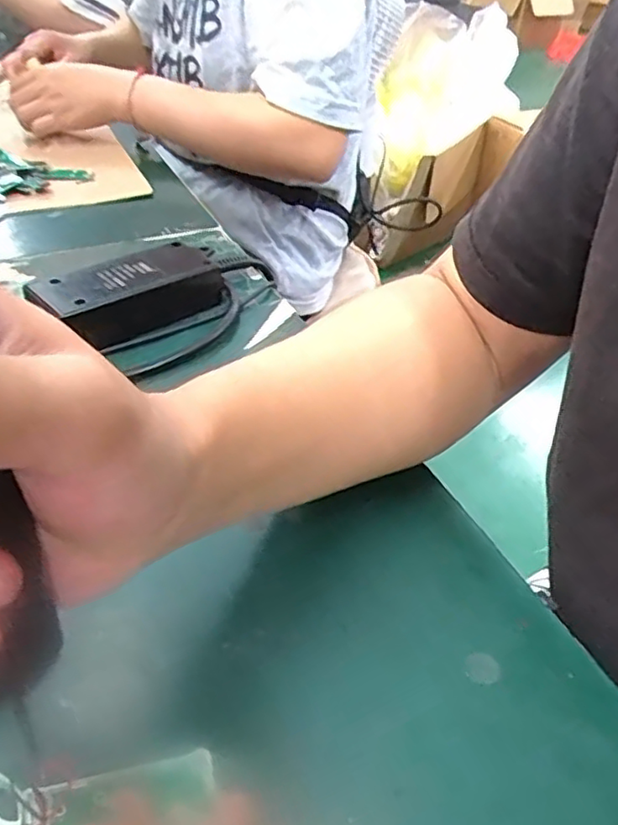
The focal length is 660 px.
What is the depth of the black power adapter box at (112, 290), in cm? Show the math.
Edges: (47, 312), (216, 264)
True size ≈ 11.5 cm
Size in pixels = √((216 - 47)² + (312 - 264)²) = 176 px
Distance = focal length · true size / size in pixels = 660 · 11.5 / 176 = 43.1 cm
